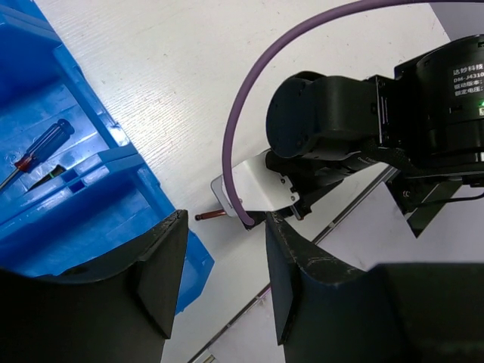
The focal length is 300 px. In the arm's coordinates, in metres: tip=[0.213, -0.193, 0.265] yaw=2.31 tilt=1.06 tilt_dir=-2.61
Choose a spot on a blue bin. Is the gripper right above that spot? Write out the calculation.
Blue bin: pixel (108, 198)
Going straight down, the gripper lands at: (166, 222)
Gap right in the picture ≈ -0.071 m
Gap up in the picture ≈ 0.029 m
Picture right, in the arm's axes = (cos(yaw), sin(yaw)) = (cos(2.31), sin(2.31)) = (-0.674, 0.739)
Picture up, in the arm's axes = (-sin(yaw), cos(yaw)) = (-0.739, -0.674)
Move = gap right · picture right + gap up · picture up = -0.071 · (-0.674, 0.739) + 0.029 · (-0.739, -0.674) = (0.026, -0.072) m
New position = tip + move = (0.213, -0.193) + (0.026, -0.072) = (0.239, -0.265) m
Length of the move = √(0.026² + (-0.072)²) = 0.077 m
Lined up (within 0.02 m)? 0.077 ≥ 0.02, so no
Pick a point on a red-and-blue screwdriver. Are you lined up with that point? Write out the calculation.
Red-and-blue screwdriver: pixel (54, 138)
Going straight down, the gripper lands at: (166, 222)
Gap right in the picture ≈ -0.133 m
Gap up in the picture ≈ 0.097 m
Picture right, in the arm's axes = (cos(yaw), sin(yaw)) = (cos(2.31), sin(2.31)) = (-0.674, 0.739)
Picture up, in the arm's axes = (-sin(yaw), cos(yaw)) = (-0.739, -0.674)
Move = gap right · picture right + gap up · picture up = -0.133 · (-0.674, 0.739) + 0.097 · (-0.739, -0.674) = (0.018, -0.164) m
New position = tip + move = (0.213, -0.193) + (0.018, -0.164) = (0.231, -0.357) m
Length of the move = √(0.018² + (-0.164)²) = 0.165 m
Lined up (within 0.02 m)? 0.165 ≥ 0.02, so no
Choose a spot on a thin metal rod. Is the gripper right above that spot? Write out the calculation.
Thin metal rod: pixel (12, 175)
Going straight down, the gripper lands at: (166, 222)
Gap right in the picture ≈ -0.173 m
Gap up in the picture ≈ 0.051 m
Picture right, in the arm's axes = (cos(yaw), sin(yaw)) = (cos(2.31), sin(2.31)) = (-0.674, 0.739)
Picture up, in the arm's axes = (-sin(yaw), cos(yaw)) = (-0.739, -0.674)
Move = gap right · picture right + gap up · picture up = -0.173 · (-0.674, 0.739) + 0.051 · (-0.739, -0.674) = (0.079, -0.162) m
New position = tip + move = (0.213, -0.193) + (0.079, -0.162) = (0.292, -0.355) m
Length of the move = √(0.079² + (-0.162)²) = 0.180 m
Lined up (within 0.02 m)? 0.180 ≥ 0.02, so no
